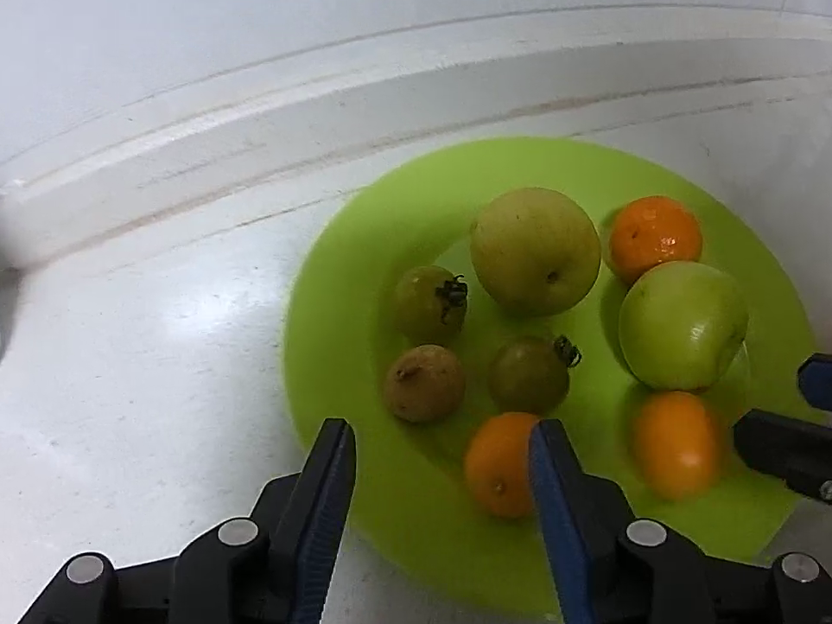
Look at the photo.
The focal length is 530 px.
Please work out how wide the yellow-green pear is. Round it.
About 5 cm
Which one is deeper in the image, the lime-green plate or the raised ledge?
The raised ledge
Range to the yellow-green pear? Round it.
About 19 cm
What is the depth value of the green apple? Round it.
About 16 cm
